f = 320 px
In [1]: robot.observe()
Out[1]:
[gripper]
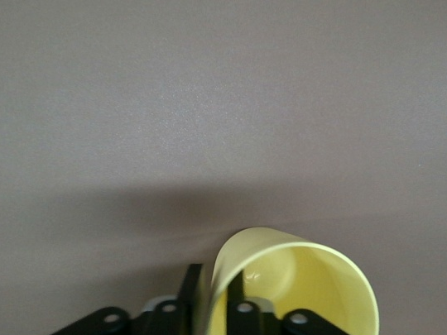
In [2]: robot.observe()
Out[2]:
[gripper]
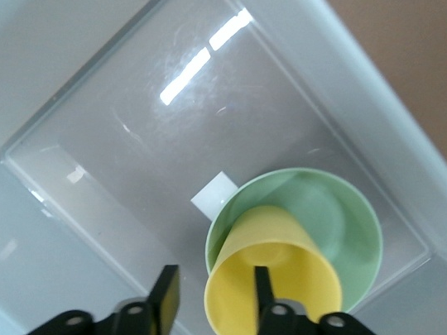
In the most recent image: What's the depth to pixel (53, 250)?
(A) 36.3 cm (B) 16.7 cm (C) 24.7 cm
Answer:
(C)
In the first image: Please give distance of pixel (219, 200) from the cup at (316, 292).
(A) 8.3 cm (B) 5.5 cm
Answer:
(A)
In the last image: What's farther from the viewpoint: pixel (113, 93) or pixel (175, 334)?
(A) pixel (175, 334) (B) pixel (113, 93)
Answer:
(A)
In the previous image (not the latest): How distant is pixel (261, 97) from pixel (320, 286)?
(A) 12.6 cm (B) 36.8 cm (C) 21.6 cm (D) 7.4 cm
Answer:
(A)
